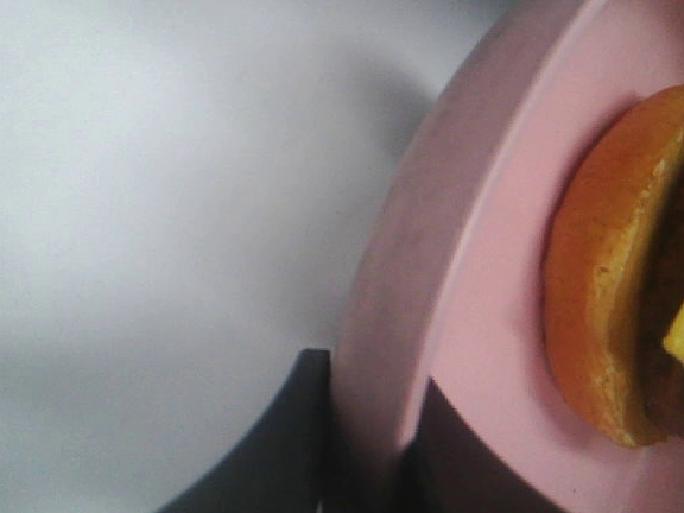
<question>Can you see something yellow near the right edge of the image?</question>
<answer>Yes, a bit of something yellow shows at the right edge.</answer>
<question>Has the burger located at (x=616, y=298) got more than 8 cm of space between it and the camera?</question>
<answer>yes</answer>
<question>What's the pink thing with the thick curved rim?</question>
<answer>It looks like a pink plate or shallow dish.</answer>
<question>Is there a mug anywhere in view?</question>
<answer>No, there's no mug in view.</answer>
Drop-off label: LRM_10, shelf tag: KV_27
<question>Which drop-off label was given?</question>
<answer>LRM_10</answer>
